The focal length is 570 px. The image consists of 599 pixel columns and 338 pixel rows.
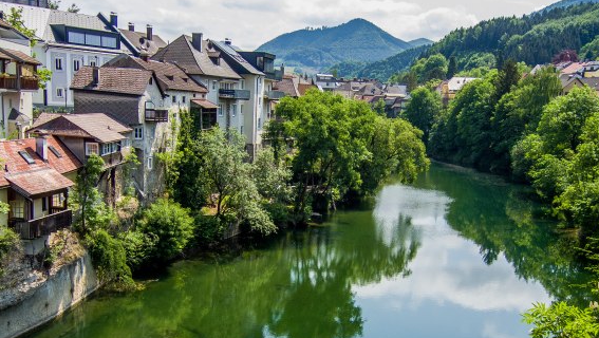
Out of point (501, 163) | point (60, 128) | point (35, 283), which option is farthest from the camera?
point (501, 163)

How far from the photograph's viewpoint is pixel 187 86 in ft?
123

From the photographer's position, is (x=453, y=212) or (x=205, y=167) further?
(x=453, y=212)

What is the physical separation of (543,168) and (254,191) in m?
28.1

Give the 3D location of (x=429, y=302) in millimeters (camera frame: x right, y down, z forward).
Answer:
(6615, 6798, 28974)

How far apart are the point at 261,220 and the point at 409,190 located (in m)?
28.3

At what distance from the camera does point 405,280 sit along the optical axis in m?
32.5

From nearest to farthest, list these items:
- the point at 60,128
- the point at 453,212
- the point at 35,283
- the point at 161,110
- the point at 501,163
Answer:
the point at 35,283, the point at 60,128, the point at 161,110, the point at 453,212, the point at 501,163

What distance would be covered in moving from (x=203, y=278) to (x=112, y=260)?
562cm

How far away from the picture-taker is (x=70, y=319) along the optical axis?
24032mm

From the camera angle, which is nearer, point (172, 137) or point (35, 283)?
point (35, 283)

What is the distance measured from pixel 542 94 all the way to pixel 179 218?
48.9 metres

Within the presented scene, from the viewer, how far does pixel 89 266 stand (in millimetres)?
26174

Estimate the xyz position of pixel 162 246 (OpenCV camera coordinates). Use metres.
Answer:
(-7.07, 4.00, 29.53)

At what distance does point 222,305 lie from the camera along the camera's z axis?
28.0 metres

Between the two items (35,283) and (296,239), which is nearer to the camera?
(35,283)

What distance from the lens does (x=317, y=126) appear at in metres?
41.1

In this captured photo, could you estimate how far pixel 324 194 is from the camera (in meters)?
45.4

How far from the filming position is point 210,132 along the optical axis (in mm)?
36385

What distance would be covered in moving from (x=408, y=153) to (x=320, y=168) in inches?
462

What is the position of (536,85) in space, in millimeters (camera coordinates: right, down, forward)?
(27021, -9590, 64379)

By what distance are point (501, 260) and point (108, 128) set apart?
25165 millimetres

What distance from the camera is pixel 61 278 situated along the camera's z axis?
23994mm
